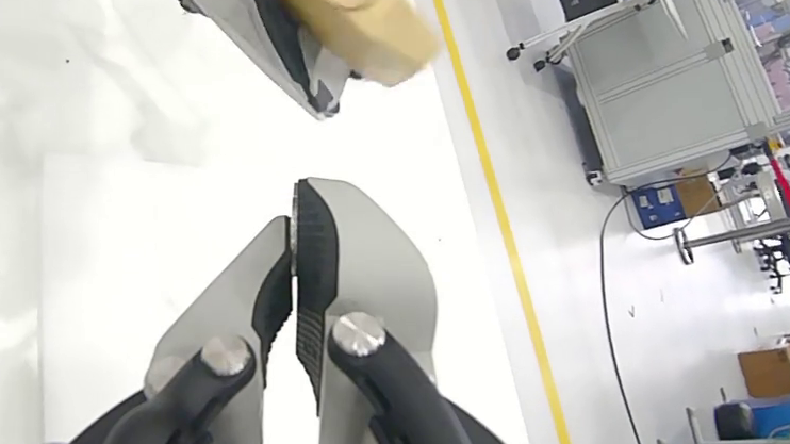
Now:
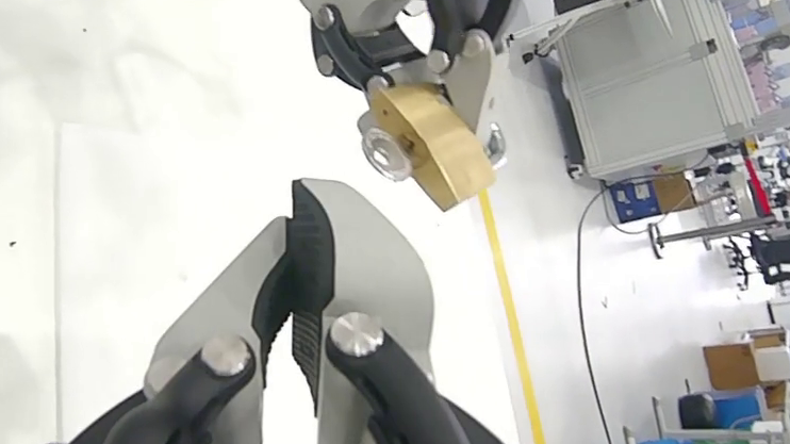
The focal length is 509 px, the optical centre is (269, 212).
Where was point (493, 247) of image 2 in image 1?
[512, 258]
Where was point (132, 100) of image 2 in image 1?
[117, 126]
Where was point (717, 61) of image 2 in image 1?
[733, 60]
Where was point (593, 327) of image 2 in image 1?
[621, 337]
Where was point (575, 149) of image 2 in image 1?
[593, 156]
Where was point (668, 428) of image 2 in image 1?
[704, 439]
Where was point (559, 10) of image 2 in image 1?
[569, 16]
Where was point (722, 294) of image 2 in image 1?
[755, 298]
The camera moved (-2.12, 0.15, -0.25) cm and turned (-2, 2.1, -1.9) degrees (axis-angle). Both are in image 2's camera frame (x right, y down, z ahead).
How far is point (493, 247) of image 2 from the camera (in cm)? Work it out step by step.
Match in image 1: (512, 258)
Lens distortion: small
With the camera's turn undone = (512, 258) rotated by (2, -2.1, 1.9) degrees = (488, 247)
Shift in x = 488 - 493 = -5 px, too small to triangulate
Estimated depth ≈ 212.5 cm
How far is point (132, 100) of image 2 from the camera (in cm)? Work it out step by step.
Match in image 1: (117, 126)
Lens distortion: small
With the camera's turn undone = (117, 126) rotated by (2, -2.1, 1.9) degrees = (99, 101)
Shift in x = 99 - 132 = -33 px
Pixels from centre = 99 - 269 = -170 px
Depth = (focal length · move right - pixels from centre · move ahead) / shift = (509 · (-2.12) - (-170) · (-0.25)) / (-33) = (-1079.08 - 42.5) / (-33) = -1121.58 / (-33) = 34.0 cm
